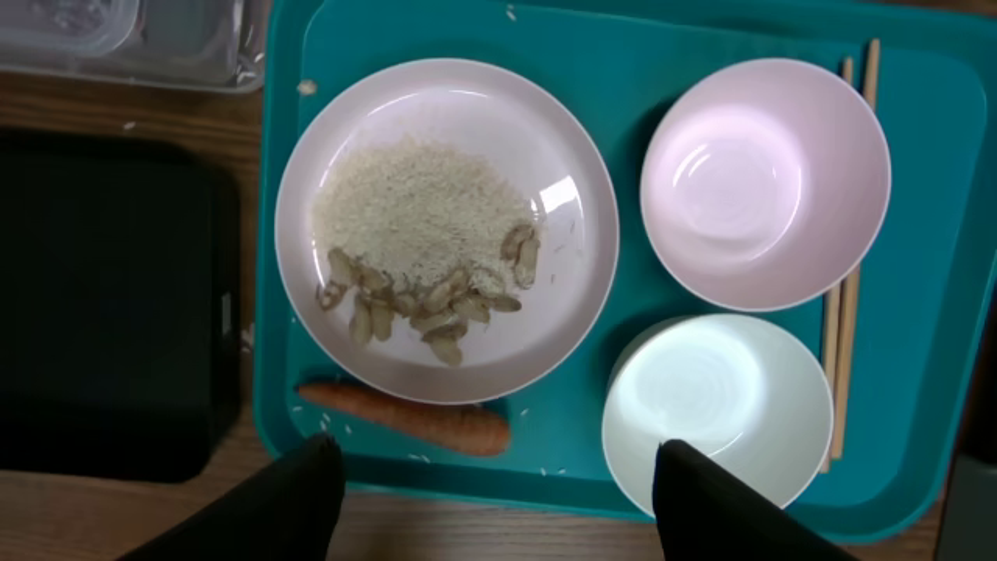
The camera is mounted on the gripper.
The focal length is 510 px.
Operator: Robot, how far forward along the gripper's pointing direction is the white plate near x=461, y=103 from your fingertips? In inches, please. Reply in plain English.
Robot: The approach-axis offset between the TCP and the white plate near x=461, y=103 is 8.7 inches.
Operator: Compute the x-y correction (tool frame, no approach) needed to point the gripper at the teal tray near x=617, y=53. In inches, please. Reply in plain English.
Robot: Depth aside, aligning with the teal tray needs a move of 2.6 inches right and 2.5 inches up.
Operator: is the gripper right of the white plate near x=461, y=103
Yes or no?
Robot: Yes
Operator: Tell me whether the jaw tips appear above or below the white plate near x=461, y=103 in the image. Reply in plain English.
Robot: In the image, the jaw tips are below the white plate near x=461, y=103.
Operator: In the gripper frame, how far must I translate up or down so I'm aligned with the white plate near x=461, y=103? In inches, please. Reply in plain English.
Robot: To bring the jaws onto the white plate near x=461, y=103 vertically in the wrist view, the gripper should travel 1.5 inches up.
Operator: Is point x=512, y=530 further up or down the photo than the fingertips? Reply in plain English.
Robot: In the photo, point x=512, y=530 appears further down.
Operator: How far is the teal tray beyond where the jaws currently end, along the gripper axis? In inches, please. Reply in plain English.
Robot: In the pointing direction, the distance still to close between the jaws and the teal tray is 9.2 inches.
